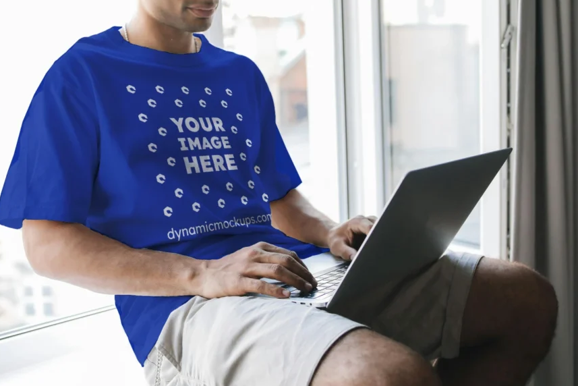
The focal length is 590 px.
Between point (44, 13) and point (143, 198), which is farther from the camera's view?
point (44, 13)

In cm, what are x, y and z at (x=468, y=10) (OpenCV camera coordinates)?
(66, -67, 220)

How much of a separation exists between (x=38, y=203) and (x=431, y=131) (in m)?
1.81

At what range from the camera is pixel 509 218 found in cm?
198

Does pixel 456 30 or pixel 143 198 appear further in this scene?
pixel 456 30

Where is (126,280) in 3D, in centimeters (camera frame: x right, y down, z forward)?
(-27, 15, 99)

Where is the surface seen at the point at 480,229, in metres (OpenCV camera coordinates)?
(0.69, 0.13, 2.18)

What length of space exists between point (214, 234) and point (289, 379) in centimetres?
45

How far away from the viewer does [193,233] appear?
3.65ft

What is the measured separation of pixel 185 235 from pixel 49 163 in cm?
27

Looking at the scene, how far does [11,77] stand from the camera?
1.59m

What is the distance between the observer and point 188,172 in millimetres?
1142

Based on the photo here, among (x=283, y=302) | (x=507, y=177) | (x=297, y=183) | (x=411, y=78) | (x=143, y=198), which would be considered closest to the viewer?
(x=283, y=302)

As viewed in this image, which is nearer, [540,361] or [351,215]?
[540,361]

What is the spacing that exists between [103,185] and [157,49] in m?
0.34

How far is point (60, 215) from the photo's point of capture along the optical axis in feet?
3.26

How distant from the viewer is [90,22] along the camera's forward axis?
1.74 meters

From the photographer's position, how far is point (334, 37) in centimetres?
252

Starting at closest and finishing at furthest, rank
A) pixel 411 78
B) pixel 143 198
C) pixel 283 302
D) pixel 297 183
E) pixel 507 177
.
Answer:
pixel 283 302 < pixel 143 198 < pixel 297 183 < pixel 507 177 < pixel 411 78

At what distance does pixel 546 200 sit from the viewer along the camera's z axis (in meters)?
1.76

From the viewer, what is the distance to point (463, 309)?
3.64 feet

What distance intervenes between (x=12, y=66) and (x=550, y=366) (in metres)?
1.76

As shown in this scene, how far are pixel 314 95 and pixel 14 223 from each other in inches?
68.8
